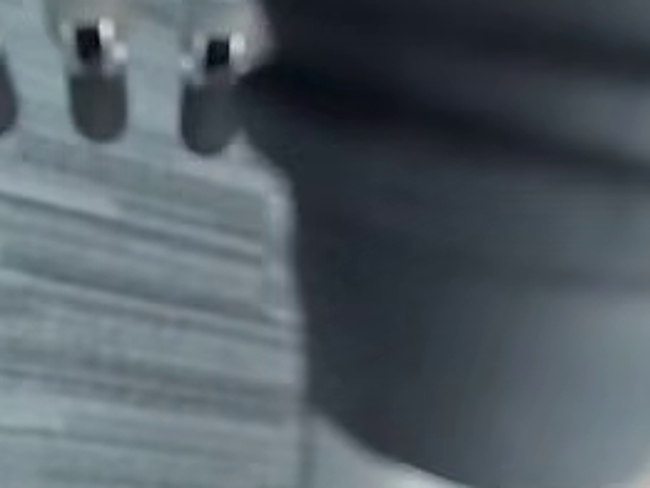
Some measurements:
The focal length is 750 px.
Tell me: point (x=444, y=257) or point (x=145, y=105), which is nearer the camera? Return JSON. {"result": "point (x=444, y=257)"}
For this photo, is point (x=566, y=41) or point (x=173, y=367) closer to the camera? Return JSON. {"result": "point (x=566, y=41)"}
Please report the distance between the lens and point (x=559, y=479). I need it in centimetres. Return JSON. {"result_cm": 9.6}
